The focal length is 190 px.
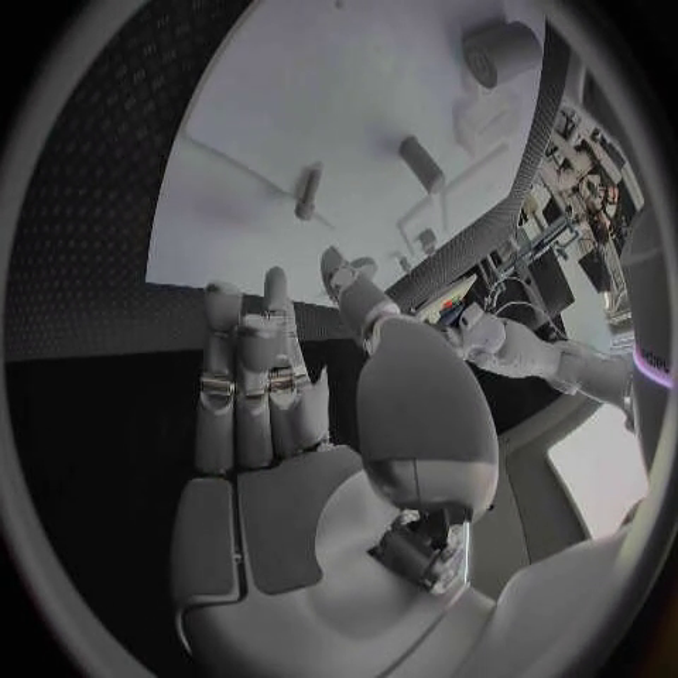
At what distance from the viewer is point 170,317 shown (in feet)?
0.545

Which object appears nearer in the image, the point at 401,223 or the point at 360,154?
the point at 360,154

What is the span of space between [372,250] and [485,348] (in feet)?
1.093

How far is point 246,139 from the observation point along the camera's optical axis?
75 mm

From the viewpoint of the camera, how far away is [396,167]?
133 mm

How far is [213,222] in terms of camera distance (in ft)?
0.368

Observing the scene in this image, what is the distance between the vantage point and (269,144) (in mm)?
84

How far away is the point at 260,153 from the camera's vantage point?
86 mm

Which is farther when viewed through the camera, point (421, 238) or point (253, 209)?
point (421, 238)

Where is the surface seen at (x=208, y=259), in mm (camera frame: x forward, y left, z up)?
(136, 108, 54)

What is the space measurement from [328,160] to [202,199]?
0.287 feet

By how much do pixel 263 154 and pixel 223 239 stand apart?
0.067m

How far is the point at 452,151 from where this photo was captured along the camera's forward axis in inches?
5.33

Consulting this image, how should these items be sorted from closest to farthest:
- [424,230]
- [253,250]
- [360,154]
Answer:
[360,154] → [253,250] → [424,230]

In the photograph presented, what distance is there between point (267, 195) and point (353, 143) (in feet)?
0.221

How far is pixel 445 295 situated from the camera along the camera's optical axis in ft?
4.067

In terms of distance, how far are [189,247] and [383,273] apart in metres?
0.282

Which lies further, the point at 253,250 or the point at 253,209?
the point at 253,250

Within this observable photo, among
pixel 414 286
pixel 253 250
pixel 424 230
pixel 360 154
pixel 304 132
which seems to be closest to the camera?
pixel 304 132

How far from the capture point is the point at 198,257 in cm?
12.9

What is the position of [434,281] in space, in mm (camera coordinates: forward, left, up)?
(516, -303, 134)

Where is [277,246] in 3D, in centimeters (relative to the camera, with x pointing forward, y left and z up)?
(16.3, 5.2, 6.7)

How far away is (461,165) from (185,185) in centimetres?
26.2
